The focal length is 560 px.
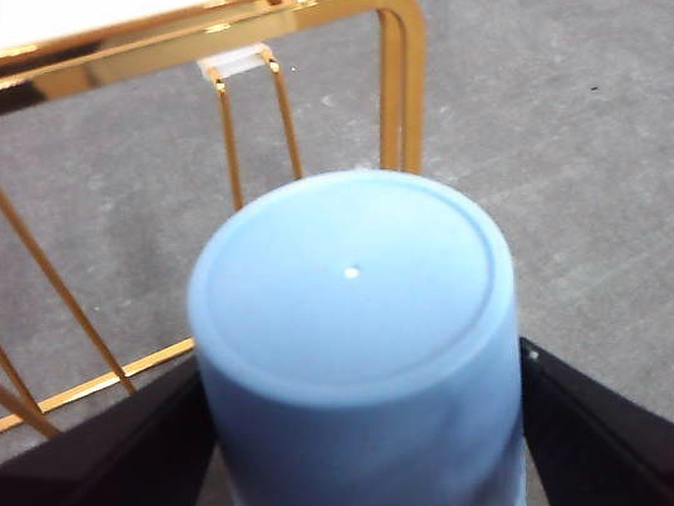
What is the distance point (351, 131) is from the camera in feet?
1.309

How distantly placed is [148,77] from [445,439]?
45.5 centimetres

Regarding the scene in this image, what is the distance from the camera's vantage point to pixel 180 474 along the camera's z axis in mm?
108

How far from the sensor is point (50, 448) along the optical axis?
88mm

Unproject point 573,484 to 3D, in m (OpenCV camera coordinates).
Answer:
(0.042, 0.041, 0.100)

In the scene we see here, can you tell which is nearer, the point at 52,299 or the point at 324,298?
the point at 324,298

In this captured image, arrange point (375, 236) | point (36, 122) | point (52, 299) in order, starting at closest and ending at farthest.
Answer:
point (375, 236) → point (52, 299) → point (36, 122)

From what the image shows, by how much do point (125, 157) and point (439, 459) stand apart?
362 millimetres

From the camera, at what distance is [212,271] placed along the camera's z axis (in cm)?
9.8

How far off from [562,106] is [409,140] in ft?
0.958

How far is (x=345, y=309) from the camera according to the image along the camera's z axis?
3.51 inches

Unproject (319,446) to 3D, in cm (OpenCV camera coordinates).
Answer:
(-0.3, 2.8, 8.4)

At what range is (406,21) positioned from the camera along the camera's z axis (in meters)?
0.129

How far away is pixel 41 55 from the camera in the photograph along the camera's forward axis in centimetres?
10.3

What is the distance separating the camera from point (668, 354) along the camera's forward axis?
0.833 ft

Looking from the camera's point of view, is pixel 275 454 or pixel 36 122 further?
pixel 36 122

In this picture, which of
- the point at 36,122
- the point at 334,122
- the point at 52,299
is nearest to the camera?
the point at 52,299

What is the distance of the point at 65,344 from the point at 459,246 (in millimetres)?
252

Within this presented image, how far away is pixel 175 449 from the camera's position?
0.105 m

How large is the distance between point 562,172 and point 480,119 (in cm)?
7.6

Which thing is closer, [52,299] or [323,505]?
[323,505]

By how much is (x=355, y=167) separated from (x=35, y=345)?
20.6cm

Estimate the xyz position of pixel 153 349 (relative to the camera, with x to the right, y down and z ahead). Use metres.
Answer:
(-0.089, 0.047, 0.282)
